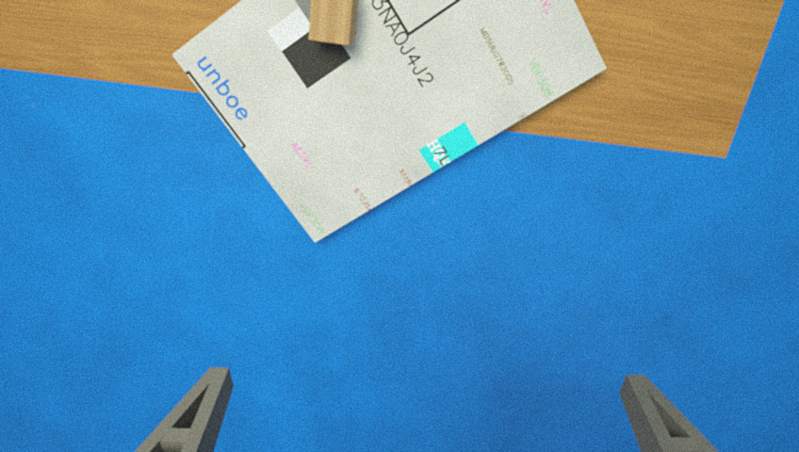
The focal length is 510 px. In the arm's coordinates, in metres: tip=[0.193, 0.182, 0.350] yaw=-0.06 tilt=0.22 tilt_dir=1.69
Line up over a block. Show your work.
Block: at (333, 21)
Where the gripper would land: (426, 146)
Error right in the picture ≈ -0.061 m
Error up in the picture ≈ 0.085 m
Picture right, in the arm's axes = (cos(yaw), sin(yaw)) = (cos(-0.06), sin(-0.06)) = (0.998, -0.060)
Picture up, in the arm's axes = (-sin(yaw), cos(yaw)) = (0.060, 0.998)
Move = error right × picture right + error up × picture up = -0.061 × (0.998, -0.060) + 0.085 × (0.060, 0.998) = (-0.056, 0.088) m
New position = tip + move = (0.193, 0.182) + (-0.056, 0.088) = (0.137, 0.270) m
Length of the move = √((-0.056)² + 0.088²) = 0.104 m
Lined up before moving (within 0.02 m)? 0.104 ≥ 0.02, so no
